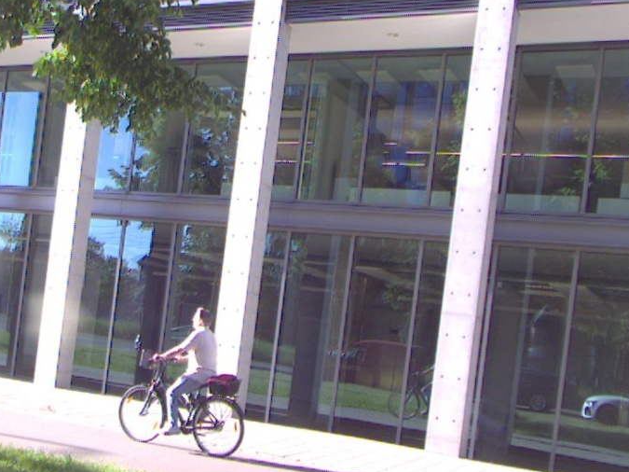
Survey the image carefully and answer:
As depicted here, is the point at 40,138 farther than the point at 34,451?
Yes

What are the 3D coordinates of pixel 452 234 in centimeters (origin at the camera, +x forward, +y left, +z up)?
(1423, -198, -1)

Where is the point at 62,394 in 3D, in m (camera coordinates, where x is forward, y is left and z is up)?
(15.93, 4.51, -2.70)

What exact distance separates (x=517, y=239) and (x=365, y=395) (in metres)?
13.6

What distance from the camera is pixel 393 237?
16698mm

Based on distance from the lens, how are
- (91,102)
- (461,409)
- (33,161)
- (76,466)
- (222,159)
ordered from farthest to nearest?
(222,159), (33,161), (461,409), (76,466), (91,102)

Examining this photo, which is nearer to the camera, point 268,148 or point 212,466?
point 212,466

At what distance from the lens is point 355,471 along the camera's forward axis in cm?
1131

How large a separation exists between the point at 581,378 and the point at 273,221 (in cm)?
590

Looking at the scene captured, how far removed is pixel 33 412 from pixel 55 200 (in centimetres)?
739

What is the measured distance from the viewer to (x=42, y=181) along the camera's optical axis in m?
21.8

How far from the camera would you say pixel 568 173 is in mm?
26928

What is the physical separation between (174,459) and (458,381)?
201 inches

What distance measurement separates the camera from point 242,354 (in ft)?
50.5

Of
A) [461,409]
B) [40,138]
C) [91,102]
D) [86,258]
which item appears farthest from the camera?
[40,138]

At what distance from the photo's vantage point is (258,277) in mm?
15724

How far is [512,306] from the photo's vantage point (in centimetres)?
1738

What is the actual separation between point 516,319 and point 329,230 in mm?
3682

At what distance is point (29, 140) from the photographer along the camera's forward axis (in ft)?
69.2

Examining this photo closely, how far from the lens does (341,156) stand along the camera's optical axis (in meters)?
19.0

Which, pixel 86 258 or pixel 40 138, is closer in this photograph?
pixel 86 258

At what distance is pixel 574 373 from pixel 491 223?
289cm

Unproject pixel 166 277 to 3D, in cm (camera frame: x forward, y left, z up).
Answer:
(2015, 329, -87)
